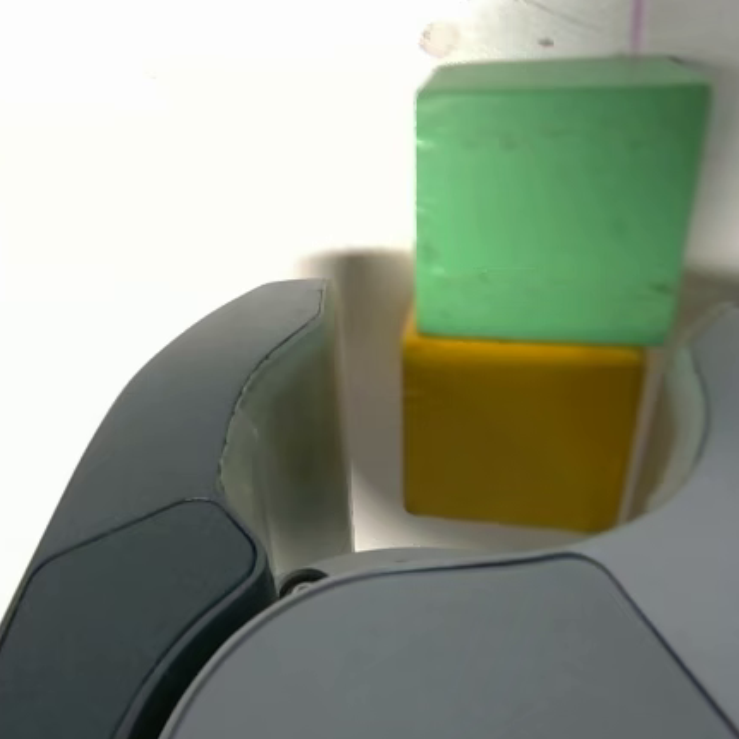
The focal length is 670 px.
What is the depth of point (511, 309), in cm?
11.2
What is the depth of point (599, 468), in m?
0.117
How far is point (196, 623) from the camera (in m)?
0.063
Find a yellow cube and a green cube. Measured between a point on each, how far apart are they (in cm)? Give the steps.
Yellow cube: pixel (520, 434), depth ≈ 11.8 cm
Green cube: pixel (547, 210), depth ≈ 10.4 cm
Difference in the image plane ≈ 3.7 cm
Depth difference = 11.8 − 10.4 = 1.4 cm
Total distance = √(difference in the image plane² + depth difference²) = √(3.7² + 1.4²) = 4.0 cm
